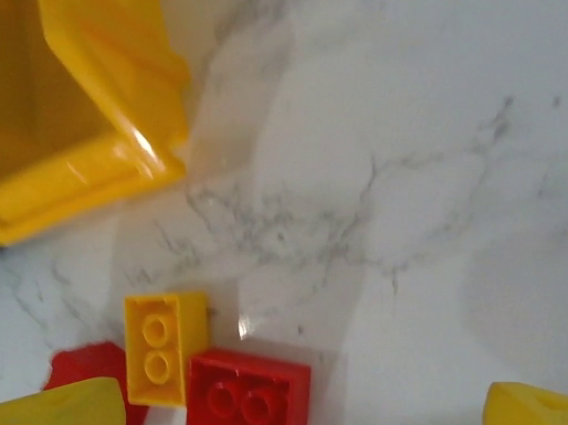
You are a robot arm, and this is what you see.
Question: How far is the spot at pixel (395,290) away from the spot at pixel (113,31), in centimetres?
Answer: 15.1 cm

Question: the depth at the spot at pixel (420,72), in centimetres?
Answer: 17.3 cm

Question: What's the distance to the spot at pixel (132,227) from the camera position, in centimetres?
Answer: 23.0 cm

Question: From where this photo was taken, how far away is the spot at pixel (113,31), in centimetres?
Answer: 17.6 cm

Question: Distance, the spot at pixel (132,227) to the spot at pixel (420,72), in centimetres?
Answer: 15.9 cm

